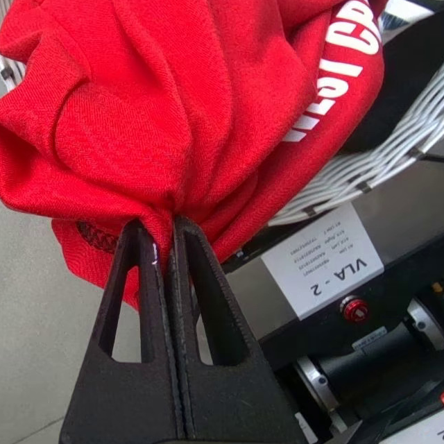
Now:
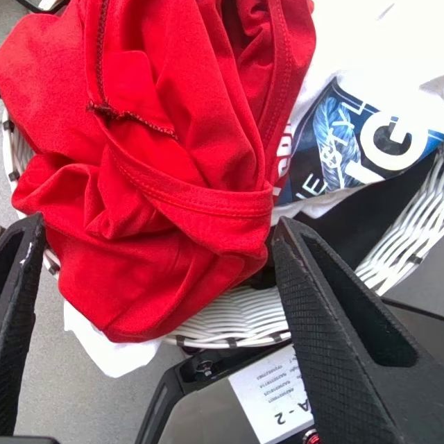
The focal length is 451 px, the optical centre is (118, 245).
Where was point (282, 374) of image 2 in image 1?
[317, 246]
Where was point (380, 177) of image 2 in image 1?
[428, 11]
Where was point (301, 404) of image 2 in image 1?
[337, 274]
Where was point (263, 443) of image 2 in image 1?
[300, 315]
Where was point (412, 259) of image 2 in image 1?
out of view
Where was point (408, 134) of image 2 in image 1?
out of view
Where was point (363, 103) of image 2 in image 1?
out of view
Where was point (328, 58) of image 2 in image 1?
out of view
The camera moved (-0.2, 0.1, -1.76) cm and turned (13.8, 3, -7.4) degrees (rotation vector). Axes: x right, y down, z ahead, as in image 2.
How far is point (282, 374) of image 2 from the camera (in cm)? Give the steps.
Match in image 1: (317, 246)
Lens distortion: small
With the camera's turn undone = (317, 246) rotated by (-13.8, -3, 7.4) degrees = (287, 380)
Parallax in y = 380 - 374 = 6 px, too small to triangulate
Estimated depth: about 49.9 cm
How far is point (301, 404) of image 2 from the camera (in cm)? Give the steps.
Match in image 1: (337, 274)
Lens distortion: small
With the camera's turn undone = (337, 274) rotated by (-13.8, -3, 7.4) degrees = (306, 413)
Parallax in y = 413 - 404 = 9 px, too small to triangulate
Estimated depth: about 49.8 cm
